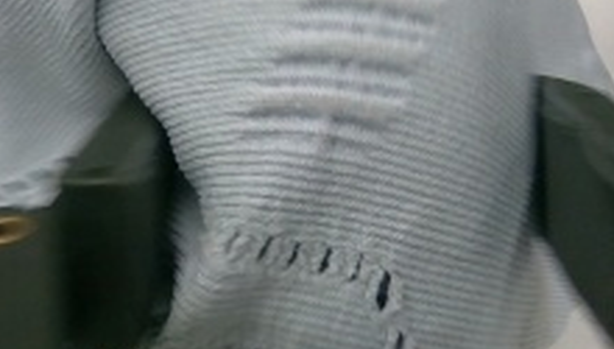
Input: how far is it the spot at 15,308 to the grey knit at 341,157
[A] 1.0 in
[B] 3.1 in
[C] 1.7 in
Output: C
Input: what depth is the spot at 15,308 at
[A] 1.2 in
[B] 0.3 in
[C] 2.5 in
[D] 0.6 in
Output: C
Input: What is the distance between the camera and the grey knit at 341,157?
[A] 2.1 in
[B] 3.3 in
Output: B
